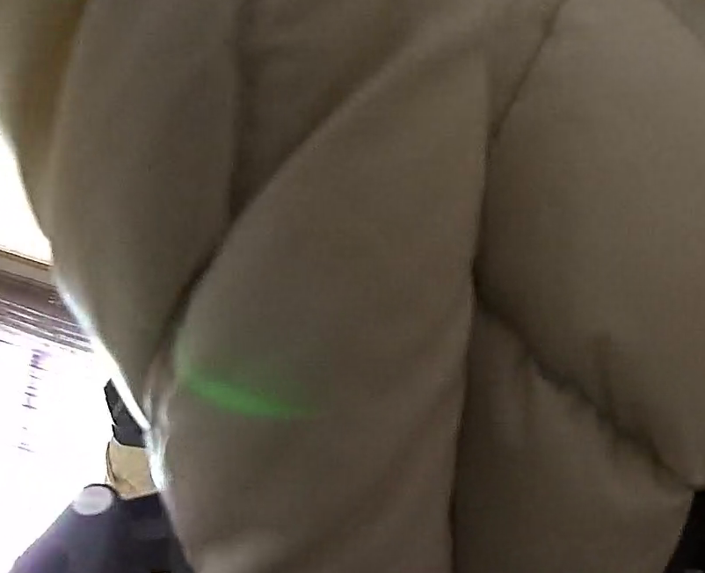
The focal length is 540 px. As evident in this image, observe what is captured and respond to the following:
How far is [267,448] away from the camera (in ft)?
0.165

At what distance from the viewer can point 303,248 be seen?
0.155 feet

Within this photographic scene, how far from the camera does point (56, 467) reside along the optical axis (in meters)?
2.928

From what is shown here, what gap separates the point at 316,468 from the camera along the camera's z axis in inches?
1.97

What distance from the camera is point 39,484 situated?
2.840 m

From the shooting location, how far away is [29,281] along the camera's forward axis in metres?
2.824

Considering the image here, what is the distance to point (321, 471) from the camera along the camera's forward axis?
0.165 ft

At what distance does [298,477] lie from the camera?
0.165 ft
